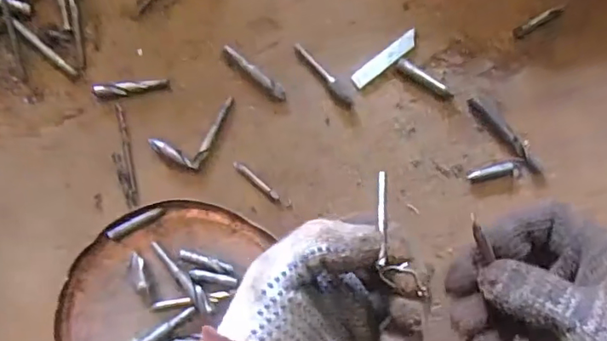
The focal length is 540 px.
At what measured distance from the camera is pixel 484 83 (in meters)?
0.439

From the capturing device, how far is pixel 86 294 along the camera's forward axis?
423 mm

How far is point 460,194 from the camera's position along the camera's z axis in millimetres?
439

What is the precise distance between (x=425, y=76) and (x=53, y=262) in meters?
0.334

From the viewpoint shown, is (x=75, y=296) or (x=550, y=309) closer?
(x=550, y=309)

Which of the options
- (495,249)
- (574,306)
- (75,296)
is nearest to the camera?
(574,306)

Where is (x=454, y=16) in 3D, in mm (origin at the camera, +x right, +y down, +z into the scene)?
(121, -122, 445)

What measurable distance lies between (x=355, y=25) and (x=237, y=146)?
13.6 cm

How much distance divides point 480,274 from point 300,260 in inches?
4.74

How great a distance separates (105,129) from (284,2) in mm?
176

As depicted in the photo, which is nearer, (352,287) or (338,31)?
(352,287)

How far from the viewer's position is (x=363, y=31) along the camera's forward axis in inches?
17.49

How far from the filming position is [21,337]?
433 mm

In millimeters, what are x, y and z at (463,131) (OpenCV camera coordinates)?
(130, -31, 442)

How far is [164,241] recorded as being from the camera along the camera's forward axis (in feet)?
1.407

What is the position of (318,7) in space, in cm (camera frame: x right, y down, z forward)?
(1.2, -12.9, 44.5)

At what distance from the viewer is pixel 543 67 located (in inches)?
17.76

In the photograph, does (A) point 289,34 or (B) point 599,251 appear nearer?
(B) point 599,251

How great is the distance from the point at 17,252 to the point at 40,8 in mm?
193

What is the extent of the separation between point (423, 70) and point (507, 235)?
172 millimetres

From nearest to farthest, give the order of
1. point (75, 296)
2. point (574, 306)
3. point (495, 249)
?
1. point (574, 306)
2. point (495, 249)
3. point (75, 296)

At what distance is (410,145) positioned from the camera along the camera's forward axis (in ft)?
1.448

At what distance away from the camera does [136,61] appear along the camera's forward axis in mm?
442
